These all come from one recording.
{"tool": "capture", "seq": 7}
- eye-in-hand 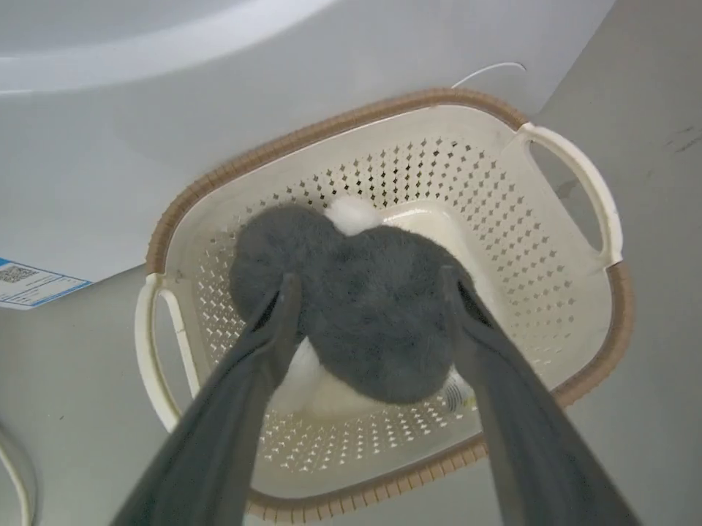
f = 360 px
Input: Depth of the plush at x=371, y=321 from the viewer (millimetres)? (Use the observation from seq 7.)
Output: 256
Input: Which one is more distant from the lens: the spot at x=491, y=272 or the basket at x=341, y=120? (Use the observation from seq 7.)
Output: spot at x=491, y=272
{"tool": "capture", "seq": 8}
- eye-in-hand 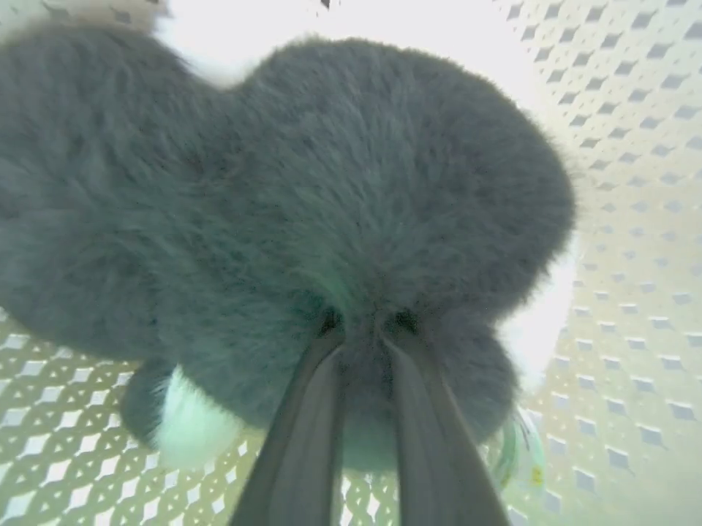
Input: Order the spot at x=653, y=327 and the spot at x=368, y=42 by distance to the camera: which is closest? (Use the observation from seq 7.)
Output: spot at x=368, y=42
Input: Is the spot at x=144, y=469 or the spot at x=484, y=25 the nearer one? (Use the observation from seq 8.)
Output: spot at x=144, y=469
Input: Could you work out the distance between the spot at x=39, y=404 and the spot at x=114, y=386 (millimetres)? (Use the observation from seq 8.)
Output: 29
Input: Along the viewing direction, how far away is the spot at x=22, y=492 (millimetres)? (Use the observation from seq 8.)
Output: 116
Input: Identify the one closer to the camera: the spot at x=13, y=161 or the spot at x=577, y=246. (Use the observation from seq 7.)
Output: spot at x=13, y=161
